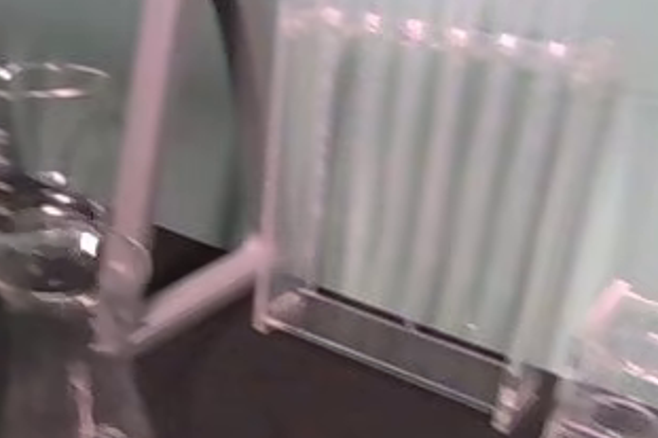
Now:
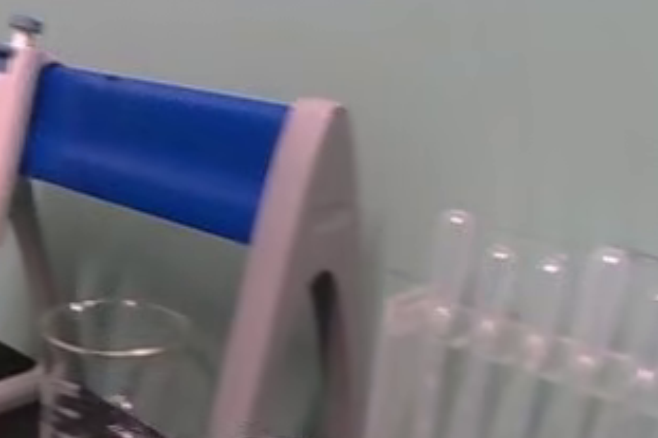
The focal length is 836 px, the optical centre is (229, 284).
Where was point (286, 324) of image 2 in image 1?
[189, 30]
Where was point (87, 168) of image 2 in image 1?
out of view
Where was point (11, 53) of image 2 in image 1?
out of view
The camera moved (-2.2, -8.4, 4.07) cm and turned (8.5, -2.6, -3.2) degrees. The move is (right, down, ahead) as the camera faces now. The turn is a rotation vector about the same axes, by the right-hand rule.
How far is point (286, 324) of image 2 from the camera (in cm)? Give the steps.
Same point in image 1: (189, 30)
Lens distortion: small
With the camera's turn undone = (189, 30) rotated by (-8.5, 2.6, 3.2) degrees = (238, 160)
Parallax in y = 160 - 324 = -164 px
Pixels from centre = 160 - 284 = -124 px
Depth = (focal length * move down - pixels from centre * move ahead) / parallax = (836 * (-8.4) - (-124) * 4.07) / (-164) = (-7022.4 - (-504.68)) / (-164) = -6517.72 / (-164) = 39.7 cm
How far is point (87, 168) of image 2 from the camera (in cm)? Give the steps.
Same point in image 1: out of view, so can't triangulate
Estimated depth ~ 46.9 cm
